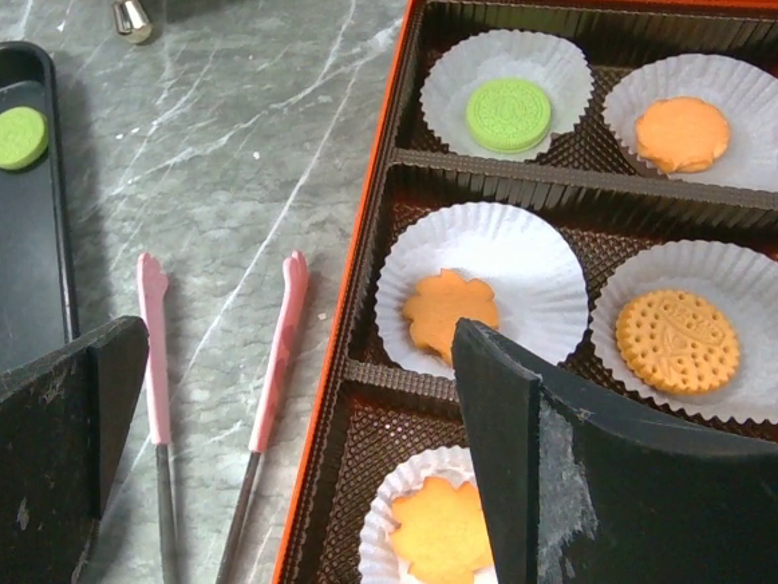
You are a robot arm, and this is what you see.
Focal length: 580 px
Q: Is a leftward sweep from the image centre the one that risks meeting the green round cookie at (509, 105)? Return JSON.
A: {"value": "no"}
Q: If this photo were printed as a transparency, would the green round cookie appear on the right or left when viewed face-up? Return JSON.
A: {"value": "right"}
